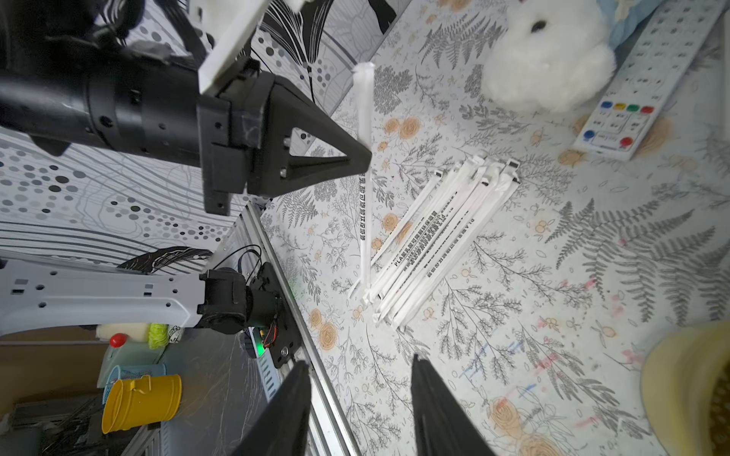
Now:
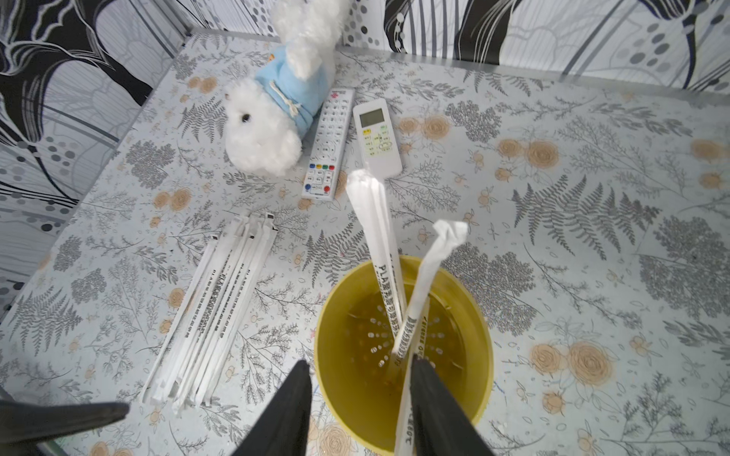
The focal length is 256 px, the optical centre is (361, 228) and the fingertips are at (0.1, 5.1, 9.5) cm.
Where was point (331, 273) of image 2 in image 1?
[594, 260]
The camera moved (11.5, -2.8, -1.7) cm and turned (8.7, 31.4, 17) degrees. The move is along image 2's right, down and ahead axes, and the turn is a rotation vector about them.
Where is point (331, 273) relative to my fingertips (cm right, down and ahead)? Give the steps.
In image 1: (594, 260)
Lens distortion: small
Without the rotation = (594, 260) rotated by (-8.7, -31.4, -17) degrees = (417, 252)
Shift in x = 417 − 331 = 86 px
Pixels from centre = 417 − 361 = 56 px
Depth = (focal length × move right − pixels from centre × move ahead) ÷ shift = (256 × 11.5 − 56 × (-1.7)) ÷ 86 = (2944 − (-95.2)) ÷ 86 = 3039.2 ÷ 86 = 35.3 cm
Right of the camera ≈ -4.1 cm
Down from the camera ≈ 5.8 cm
From the fingertips = (right, down, depth) − fingertips = (-4.1, 5.8, 35.3) − (0.1, 5.1, 9.5) = (-4.2, 0.7, 25.8) cm
Between the fingers? no
